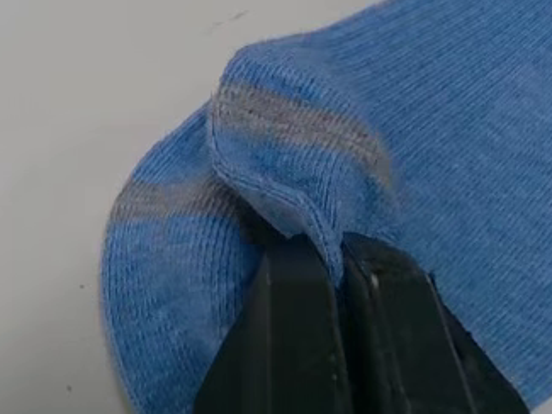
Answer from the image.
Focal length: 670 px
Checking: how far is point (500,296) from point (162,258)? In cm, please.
Approximately 5.9 cm.

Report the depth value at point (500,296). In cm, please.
Approximately 11.4 cm.

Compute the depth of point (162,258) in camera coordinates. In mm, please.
Approximately 97 mm.

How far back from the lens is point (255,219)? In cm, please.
Approximately 9.5 cm.

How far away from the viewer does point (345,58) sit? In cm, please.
Approximately 12.8 cm.

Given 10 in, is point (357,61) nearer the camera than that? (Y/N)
Y.

